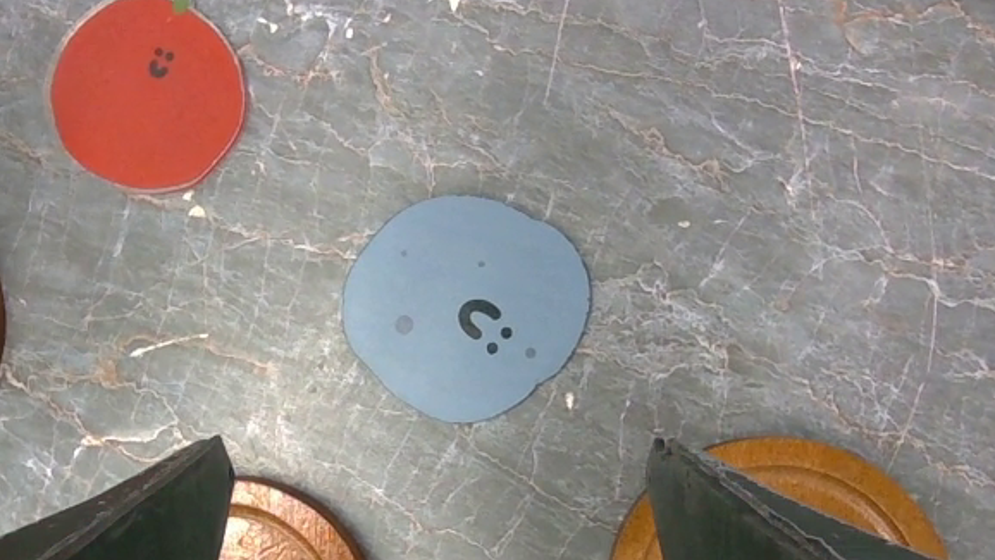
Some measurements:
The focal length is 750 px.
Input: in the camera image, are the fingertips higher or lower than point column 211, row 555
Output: In the camera image, the fingertips appear higher than point column 211, row 555.
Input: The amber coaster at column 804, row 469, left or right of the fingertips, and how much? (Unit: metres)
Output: Something like 0.121 metres to the right.
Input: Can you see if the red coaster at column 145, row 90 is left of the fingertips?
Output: Yes.
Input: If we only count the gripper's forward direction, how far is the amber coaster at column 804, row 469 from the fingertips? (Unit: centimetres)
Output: That'd be 4.8 centimetres.
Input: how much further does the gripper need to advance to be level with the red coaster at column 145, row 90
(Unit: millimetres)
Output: Still 195 millimetres.
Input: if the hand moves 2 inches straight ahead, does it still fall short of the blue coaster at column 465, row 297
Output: Yes.
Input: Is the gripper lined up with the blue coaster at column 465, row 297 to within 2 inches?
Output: No.
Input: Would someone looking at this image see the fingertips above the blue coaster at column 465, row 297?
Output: No.
